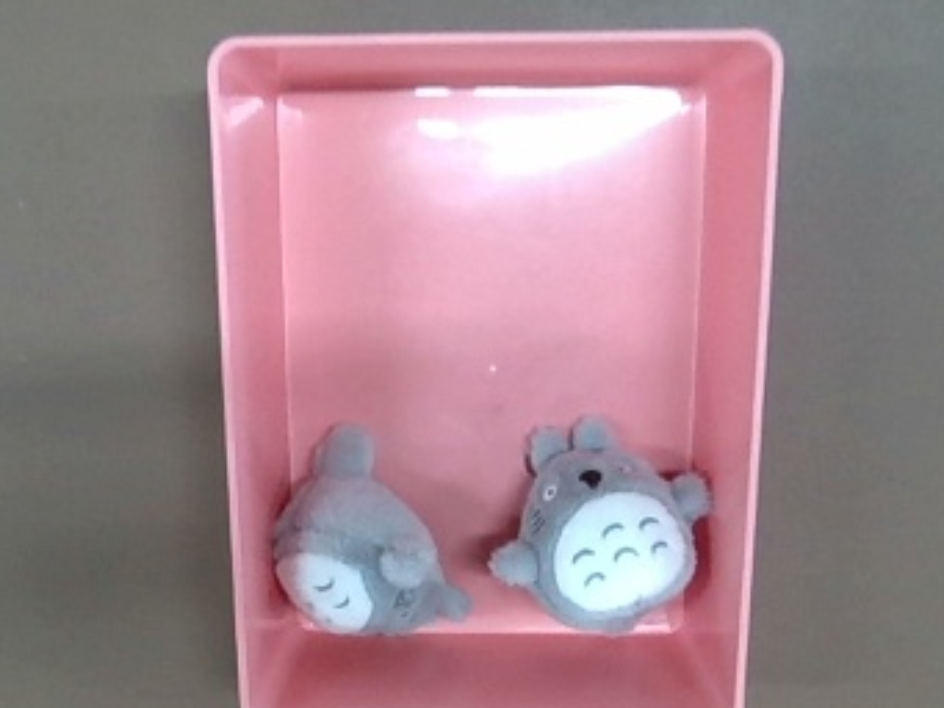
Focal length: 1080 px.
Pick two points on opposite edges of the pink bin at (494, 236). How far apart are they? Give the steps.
True size ≈ 24.4 cm
Edges: (225, 383), (762, 383)
Size in the image = 762 - 225 = 537 px
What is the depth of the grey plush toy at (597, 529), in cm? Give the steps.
True size ≈ 8.9 cm
Edges: (532, 492), (688, 581)
Size in the image = √((688 - 532)² + (581 - 492)²) = 180 px
Distance = focal length · true size / size in the image = 1080 · 8.9 / 180 = 53.4 cm
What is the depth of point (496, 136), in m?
0.54
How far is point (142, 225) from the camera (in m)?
0.56
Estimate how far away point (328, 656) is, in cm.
58.5
